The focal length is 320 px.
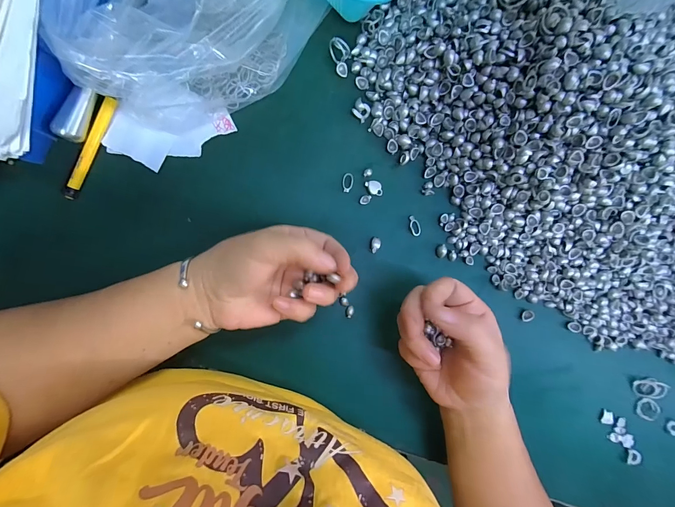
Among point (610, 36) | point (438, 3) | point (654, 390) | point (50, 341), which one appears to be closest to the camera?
point (50, 341)

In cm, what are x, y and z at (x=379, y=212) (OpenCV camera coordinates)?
(4.1, -3.9, 31.2)

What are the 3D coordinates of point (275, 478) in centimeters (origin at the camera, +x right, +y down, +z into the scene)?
(-3.4, 12.5, 18.0)

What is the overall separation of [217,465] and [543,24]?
1.258ft

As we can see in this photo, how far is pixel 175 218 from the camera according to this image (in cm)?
29.0

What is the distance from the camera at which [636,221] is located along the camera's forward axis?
0.963 ft

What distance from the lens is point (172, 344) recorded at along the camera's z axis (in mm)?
229

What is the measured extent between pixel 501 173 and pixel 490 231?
5.6cm

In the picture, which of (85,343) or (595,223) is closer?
(85,343)

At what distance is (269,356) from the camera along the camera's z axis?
0.300m

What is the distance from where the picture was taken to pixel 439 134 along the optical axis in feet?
1.013

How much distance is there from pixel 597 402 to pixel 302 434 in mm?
333

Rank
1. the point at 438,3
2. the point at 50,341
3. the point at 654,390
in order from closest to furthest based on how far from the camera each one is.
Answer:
the point at 50,341, the point at 438,3, the point at 654,390

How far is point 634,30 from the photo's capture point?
0.840 ft

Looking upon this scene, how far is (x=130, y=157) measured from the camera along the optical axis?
0.275 meters

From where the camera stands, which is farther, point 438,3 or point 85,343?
point 438,3

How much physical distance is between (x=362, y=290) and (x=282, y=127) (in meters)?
0.168

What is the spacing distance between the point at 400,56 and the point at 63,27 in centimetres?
24.7

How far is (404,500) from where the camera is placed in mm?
198

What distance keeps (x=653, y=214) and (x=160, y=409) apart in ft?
1.355

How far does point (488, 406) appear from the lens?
0.800 feet

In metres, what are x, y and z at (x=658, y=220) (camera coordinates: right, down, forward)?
(0.288, -0.029, 0.291)
